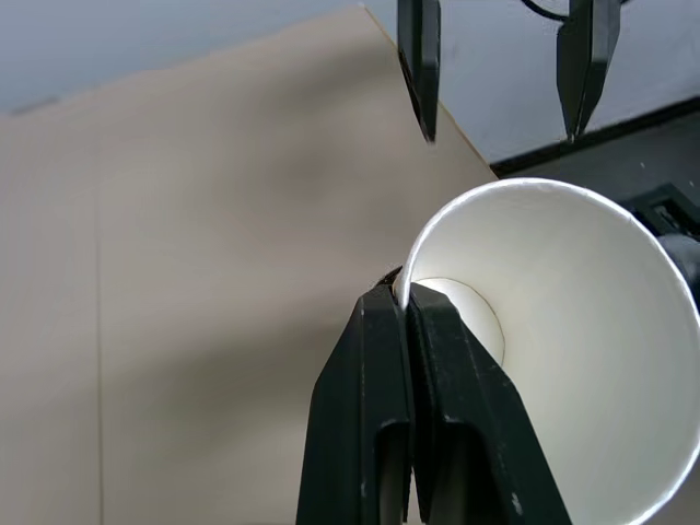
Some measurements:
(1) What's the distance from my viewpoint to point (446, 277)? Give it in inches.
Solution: 5.9 in.
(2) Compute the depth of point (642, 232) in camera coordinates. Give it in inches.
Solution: 3.4 in.
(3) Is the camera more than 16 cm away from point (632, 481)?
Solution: No.
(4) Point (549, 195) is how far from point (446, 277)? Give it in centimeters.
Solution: 6.4 cm.
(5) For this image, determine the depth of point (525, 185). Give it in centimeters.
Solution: 8.6 cm.
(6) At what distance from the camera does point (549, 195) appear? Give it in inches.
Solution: 3.5 in.
